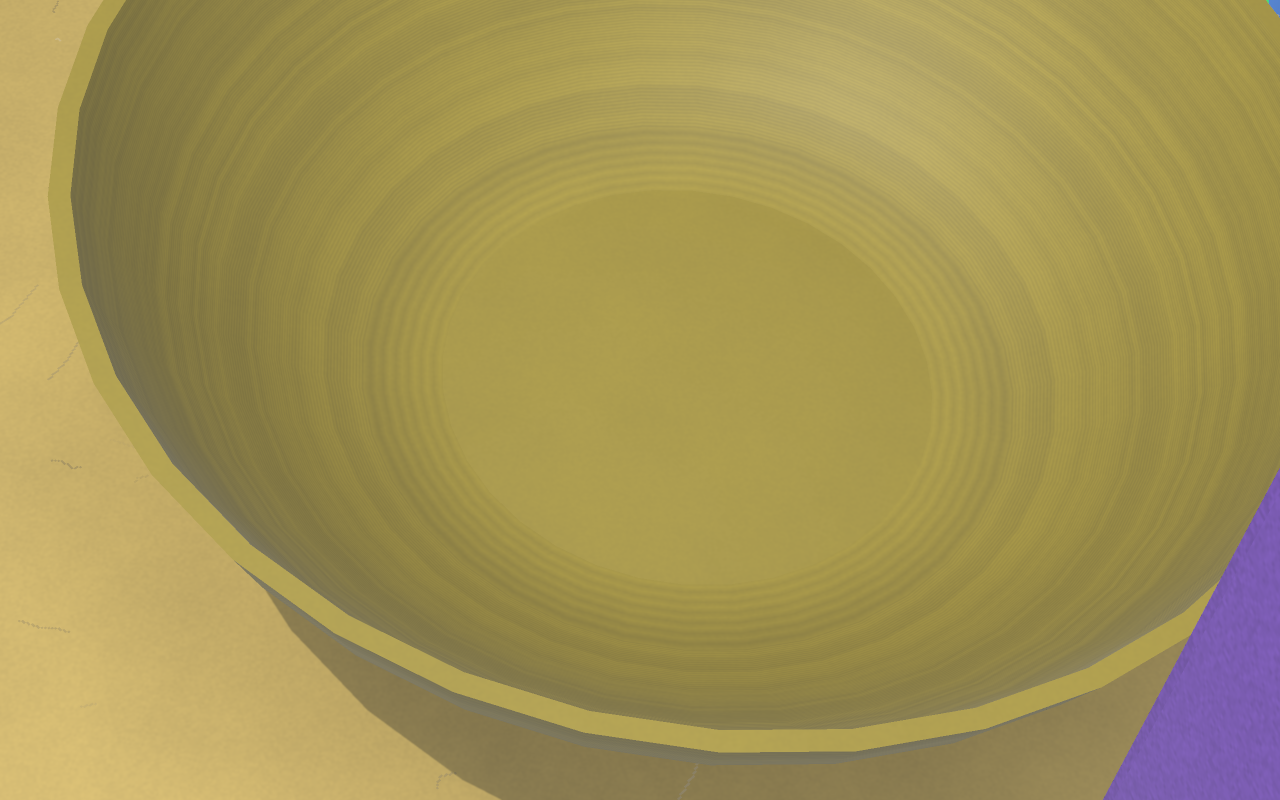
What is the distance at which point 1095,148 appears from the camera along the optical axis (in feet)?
1.28

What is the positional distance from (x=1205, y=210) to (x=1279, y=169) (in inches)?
0.58

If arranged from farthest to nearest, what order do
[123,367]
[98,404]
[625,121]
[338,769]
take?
[625,121]
[98,404]
[338,769]
[123,367]

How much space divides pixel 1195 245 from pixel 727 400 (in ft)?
0.25

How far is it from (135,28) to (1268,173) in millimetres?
171

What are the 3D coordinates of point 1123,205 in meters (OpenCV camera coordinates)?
(0.077, -0.031, 0.385)

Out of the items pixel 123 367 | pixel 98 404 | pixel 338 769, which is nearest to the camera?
pixel 123 367

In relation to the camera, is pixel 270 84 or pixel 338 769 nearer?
pixel 338 769

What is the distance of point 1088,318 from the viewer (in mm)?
382

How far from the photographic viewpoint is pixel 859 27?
408 millimetres

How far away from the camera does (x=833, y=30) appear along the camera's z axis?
1.341ft

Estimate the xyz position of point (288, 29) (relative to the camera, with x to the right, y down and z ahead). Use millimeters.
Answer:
(-56, -59, 381)

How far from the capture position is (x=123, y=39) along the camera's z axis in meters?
0.35

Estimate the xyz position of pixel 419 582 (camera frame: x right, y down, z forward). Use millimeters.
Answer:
(-32, 26, 344)

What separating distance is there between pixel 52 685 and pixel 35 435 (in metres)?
0.04

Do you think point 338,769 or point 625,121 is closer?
point 338,769

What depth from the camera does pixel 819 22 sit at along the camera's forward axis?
1.342 ft

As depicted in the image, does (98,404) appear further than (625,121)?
No

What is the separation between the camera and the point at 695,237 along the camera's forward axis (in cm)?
39.8

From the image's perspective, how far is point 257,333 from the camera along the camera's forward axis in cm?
36.1

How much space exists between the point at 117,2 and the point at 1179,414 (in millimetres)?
168

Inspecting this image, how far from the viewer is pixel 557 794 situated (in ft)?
1.12

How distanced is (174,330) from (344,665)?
5.4 centimetres
